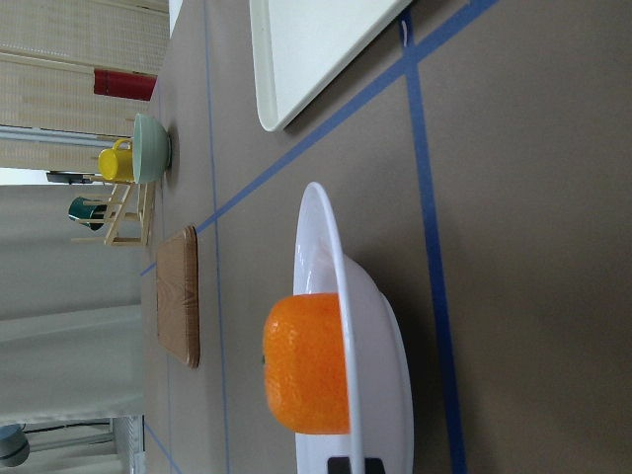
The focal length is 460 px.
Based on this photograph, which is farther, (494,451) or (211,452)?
(211,452)

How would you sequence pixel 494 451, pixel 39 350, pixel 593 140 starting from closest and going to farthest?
pixel 593 140 → pixel 494 451 → pixel 39 350

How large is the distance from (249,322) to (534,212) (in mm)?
355

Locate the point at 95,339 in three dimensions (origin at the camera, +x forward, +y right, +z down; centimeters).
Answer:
(176.7, -85.9, 40.1)

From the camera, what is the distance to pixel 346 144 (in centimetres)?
30.5

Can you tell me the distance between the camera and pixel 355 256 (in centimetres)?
29.4

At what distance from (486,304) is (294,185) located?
8.39 inches

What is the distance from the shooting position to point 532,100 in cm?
17.9

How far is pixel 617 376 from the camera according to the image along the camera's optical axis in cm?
15.1

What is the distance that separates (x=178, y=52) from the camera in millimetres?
805

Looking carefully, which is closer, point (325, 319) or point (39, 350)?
point (325, 319)

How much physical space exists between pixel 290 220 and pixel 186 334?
1.261 feet

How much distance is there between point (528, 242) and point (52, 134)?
1.381m

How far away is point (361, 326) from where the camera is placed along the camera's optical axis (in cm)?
17.2

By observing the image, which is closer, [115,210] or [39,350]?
[115,210]

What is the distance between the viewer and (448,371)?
220mm

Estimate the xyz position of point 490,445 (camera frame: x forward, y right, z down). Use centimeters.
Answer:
(19.8, 7.5, 9.1)

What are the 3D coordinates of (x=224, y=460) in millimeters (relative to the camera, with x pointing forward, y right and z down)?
(567, -115, 280)

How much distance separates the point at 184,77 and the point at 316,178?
1.727 ft

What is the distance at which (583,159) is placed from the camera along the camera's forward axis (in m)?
0.161

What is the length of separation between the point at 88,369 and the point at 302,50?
5.748 feet

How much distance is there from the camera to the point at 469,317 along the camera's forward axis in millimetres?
208

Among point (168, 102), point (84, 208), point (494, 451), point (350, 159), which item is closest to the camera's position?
point (494, 451)
